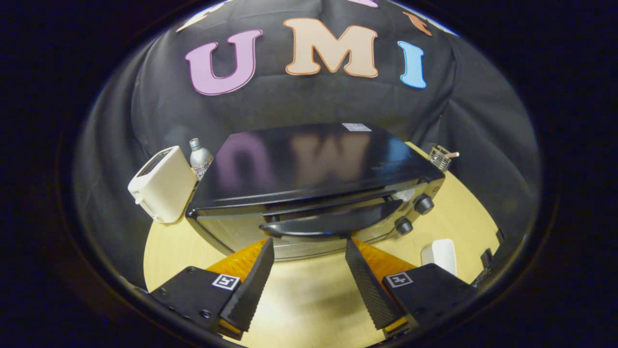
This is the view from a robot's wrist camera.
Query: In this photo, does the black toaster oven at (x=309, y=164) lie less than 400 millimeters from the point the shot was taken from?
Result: yes
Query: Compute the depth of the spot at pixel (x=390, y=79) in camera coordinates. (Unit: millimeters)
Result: approx. 461 millimeters
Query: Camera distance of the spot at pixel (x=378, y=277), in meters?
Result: approx. 0.074 meters
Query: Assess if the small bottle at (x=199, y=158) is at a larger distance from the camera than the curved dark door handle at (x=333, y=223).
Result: yes
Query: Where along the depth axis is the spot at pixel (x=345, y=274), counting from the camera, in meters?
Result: approx. 0.235 meters
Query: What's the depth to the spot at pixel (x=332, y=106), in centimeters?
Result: approx. 53.1 centimeters
